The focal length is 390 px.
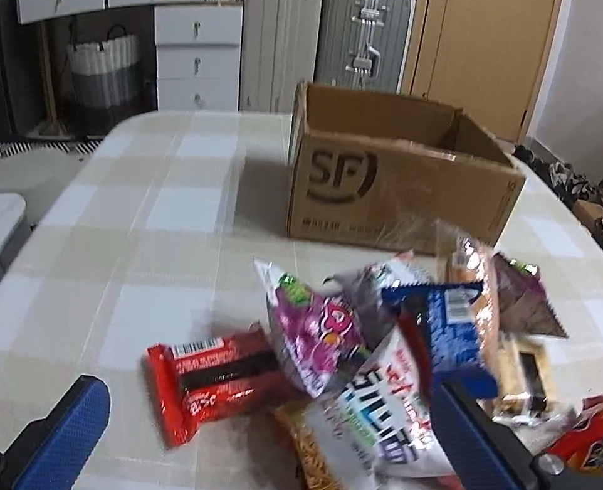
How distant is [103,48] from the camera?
4.687 ft

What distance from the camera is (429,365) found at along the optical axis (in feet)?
0.671

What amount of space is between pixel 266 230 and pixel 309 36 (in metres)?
1.454

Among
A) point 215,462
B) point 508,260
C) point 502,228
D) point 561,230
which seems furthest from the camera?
point 561,230

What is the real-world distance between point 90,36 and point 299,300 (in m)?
1.968

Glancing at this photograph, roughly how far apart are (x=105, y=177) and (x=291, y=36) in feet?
4.520

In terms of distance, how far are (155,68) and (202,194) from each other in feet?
5.078

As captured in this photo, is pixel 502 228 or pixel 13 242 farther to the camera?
pixel 13 242

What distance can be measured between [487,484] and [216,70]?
1.803 meters

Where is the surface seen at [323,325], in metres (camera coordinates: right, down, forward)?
(0.014, 0.051, 0.240)

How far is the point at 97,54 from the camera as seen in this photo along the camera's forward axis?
56.31 inches

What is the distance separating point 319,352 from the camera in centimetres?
20.7

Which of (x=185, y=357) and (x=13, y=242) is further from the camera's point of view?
(x=13, y=242)

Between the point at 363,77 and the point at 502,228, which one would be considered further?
the point at 363,77

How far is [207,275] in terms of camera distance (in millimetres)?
323

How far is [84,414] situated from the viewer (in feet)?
0.271

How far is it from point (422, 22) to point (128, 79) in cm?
171.6

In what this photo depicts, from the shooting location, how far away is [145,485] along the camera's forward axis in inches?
6.95

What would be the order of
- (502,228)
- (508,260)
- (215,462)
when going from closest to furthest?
(215,462), (508,260), (502,228)

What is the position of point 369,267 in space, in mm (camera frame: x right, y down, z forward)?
(51, 16, 283)

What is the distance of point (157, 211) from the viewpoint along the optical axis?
389 mm

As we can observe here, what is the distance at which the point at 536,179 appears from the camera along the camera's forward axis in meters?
0.610

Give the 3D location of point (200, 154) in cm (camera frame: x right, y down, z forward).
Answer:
(-13.5, -12.6, 50.5)
